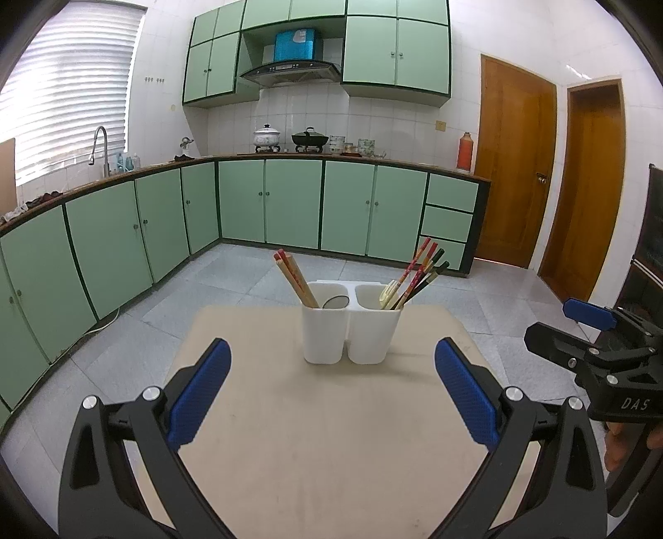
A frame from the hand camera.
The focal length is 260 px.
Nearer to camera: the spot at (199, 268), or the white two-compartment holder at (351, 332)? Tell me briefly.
The closer one is the white two-compartment holder at (351, 332).
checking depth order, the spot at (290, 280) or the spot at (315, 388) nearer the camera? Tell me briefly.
The spot at (290, 280), I think.
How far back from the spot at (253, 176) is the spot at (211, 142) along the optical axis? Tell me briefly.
It's 0.46 m farther away.
